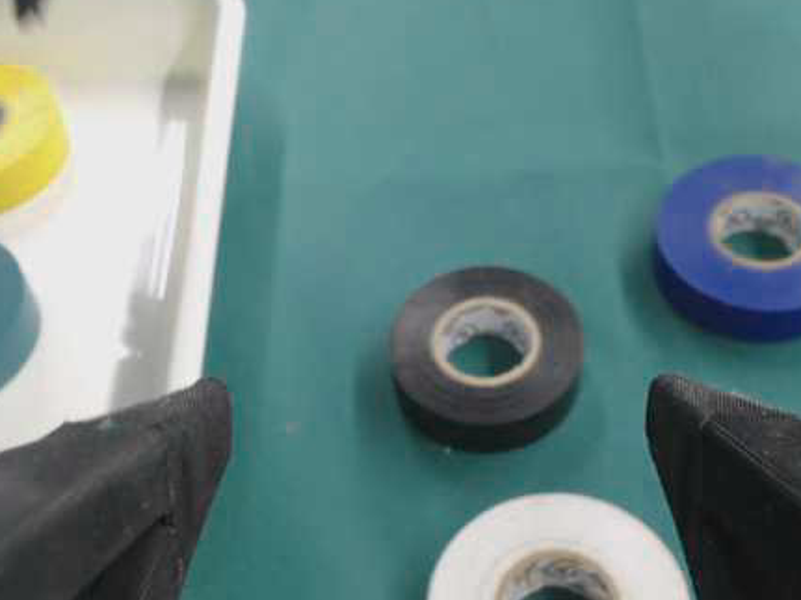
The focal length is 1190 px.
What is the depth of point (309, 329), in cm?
43.8
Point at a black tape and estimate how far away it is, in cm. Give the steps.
Location: (498, 413)
Opposite edges: (393, 359), (580, 359)
Size in the image = 580 - 393 = 187 px
Real size ~ 6.4 cm
Depth = focal length * real size / size in the image = 1190 * 6.4 / 187 = 40.7 cm
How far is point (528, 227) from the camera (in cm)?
46.2
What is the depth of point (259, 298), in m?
0.449
